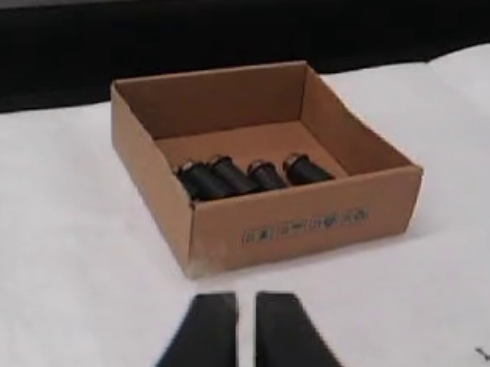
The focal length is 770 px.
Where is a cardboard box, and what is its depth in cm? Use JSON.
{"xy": [308, 227], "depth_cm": 44.8}
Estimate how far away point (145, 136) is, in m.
0.46
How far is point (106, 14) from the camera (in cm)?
61.9
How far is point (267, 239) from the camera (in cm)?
43.9
